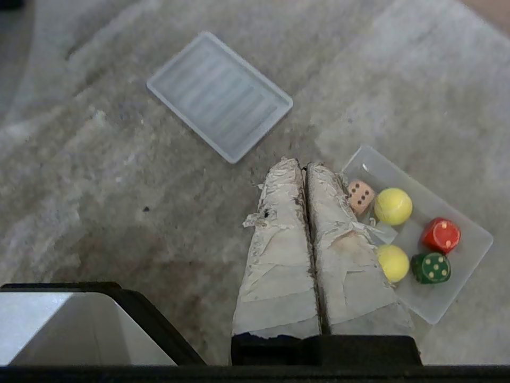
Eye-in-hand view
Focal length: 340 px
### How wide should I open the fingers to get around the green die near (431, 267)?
Roughly 5.9 cm.

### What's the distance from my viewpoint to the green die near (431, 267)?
Roughly 55.8 cm.

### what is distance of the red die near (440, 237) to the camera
Roughly 57.0 cm.

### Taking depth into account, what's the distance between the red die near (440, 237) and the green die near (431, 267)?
Roughly 5.4 cm.

